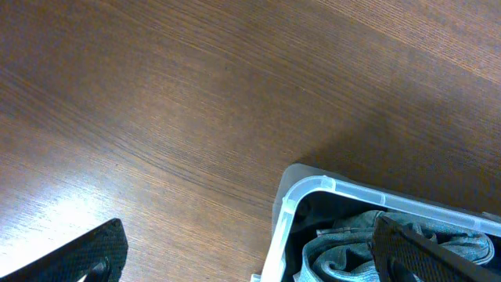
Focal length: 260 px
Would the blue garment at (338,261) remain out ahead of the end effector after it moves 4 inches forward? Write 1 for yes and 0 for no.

0

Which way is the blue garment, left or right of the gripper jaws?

right

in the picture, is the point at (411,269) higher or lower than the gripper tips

lower

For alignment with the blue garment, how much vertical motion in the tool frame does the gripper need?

4.3 inches down

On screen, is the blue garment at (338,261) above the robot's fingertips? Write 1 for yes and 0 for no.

0

